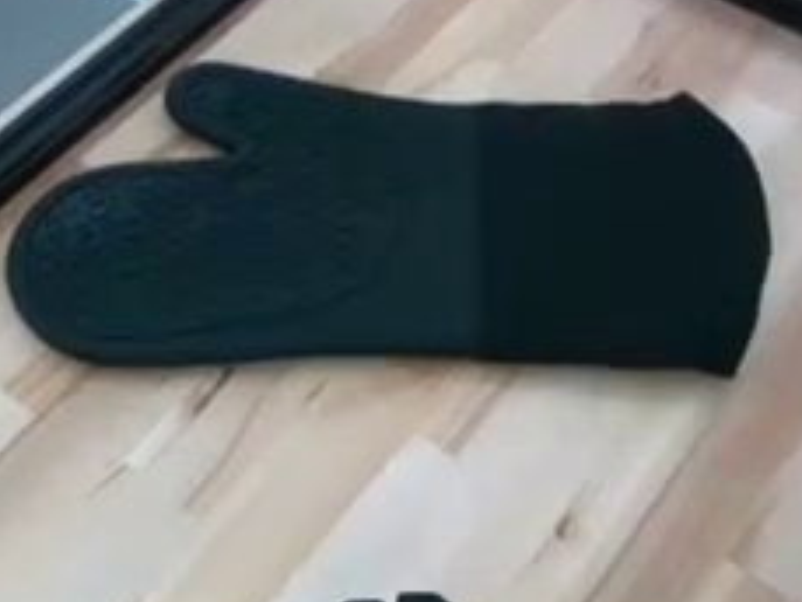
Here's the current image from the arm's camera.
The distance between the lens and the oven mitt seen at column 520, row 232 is 513 mm.
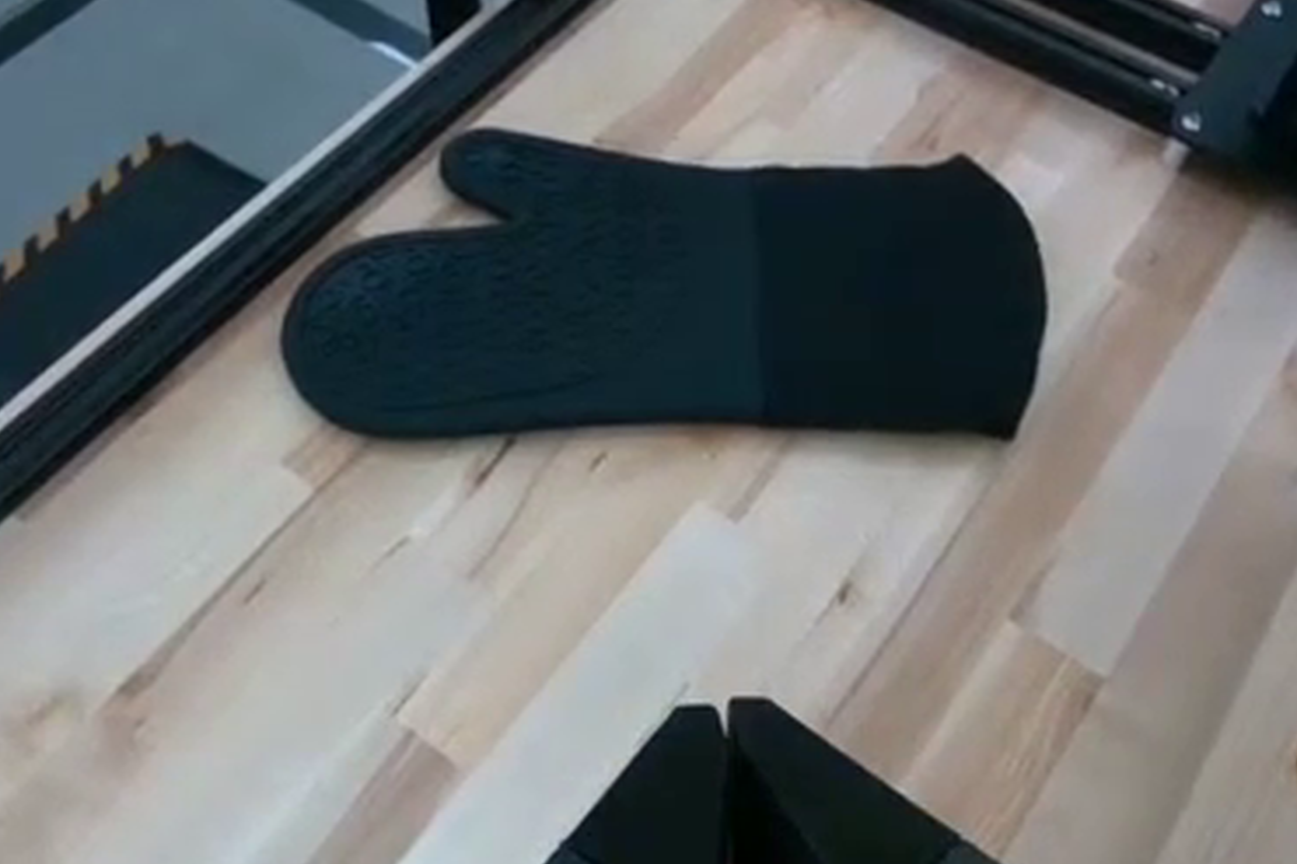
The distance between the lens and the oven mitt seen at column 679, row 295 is 511 mm.
